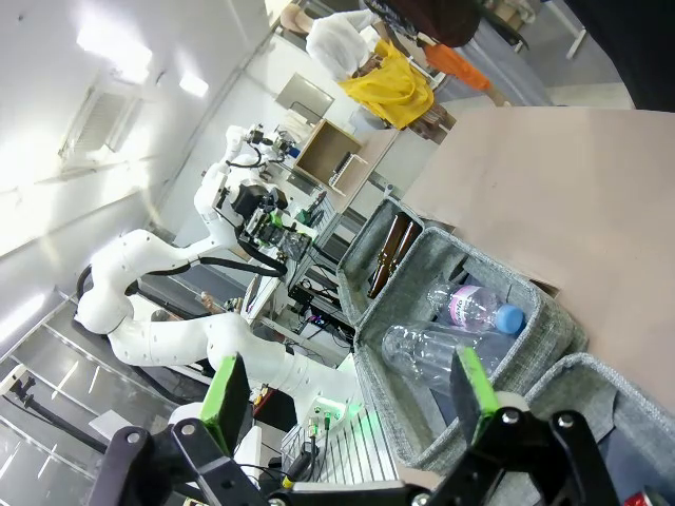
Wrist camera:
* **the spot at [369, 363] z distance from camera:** 54 centimetres
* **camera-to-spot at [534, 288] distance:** 32 centimetres
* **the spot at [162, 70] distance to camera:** 303 centimetres
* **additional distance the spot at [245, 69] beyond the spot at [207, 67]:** 126 centimetres
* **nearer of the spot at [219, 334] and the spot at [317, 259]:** the spot at [219, 334]
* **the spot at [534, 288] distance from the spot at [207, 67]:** 456 centimetres
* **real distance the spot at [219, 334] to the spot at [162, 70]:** 326 centimetres
